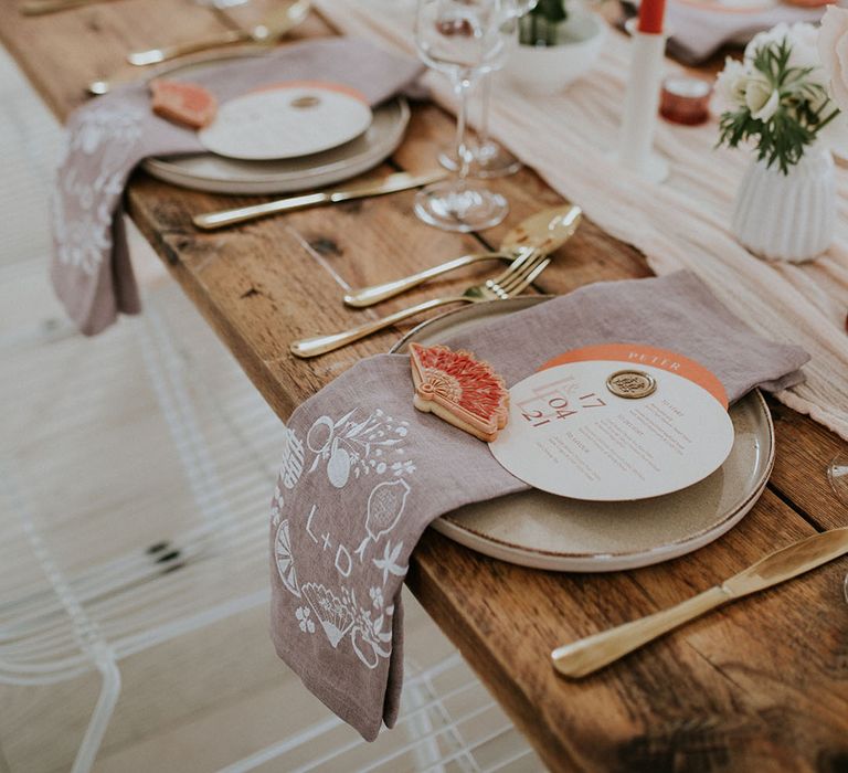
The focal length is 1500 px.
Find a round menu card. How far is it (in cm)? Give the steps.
Position in the image: (613, 431)
Opposite edges: (502, 431), (732, 433)
Size in pixels = sqrt((732 - 502)^2 + (433 - 431)^2) = 230 px
True size: about 15.2 cm
Depth = focal length * true size / size in pixels = 1500 * 15.2 / 230 = 99.1 cm
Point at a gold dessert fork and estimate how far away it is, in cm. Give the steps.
Position in the image: (470, 296)
Opposite edges: (294, 353), (550, 261)
Size in pixels = sqrt((550 - 294)^2 + (353 - 261)^2) = 272 px
True size: about 21.5 cm
Depth = focal length * true size / size in pixels = 1500 * 21.5 / 272 = 118.6 cm
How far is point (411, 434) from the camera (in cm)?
98.8
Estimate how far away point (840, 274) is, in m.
1.223
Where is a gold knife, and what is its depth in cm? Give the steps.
Position in the image: (318, 198)
Opposite edges: (194, 224), (446, 173)
Size in pixels = sqrt((446 - 194)^2 + (224 - 173)^2) = 257 px
True size: about 22.6 cm
Depth = focal length * true size / size in pixels = 1500 * 22.6 / 257 = 131.9 cm
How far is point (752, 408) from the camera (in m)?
1.039
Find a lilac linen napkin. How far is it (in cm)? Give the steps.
Position in the image: (443, 470)
Opposite edges: (271, 612), (695, 276)
Size in pixels = sqrt((695 - 271)^2 + (612 - 276)^2) = 541 px
True size: about 36.2 cm
Depth = focal length * true size / size in pixels = 1500 * 36.2 / 541 = 100.4 cm
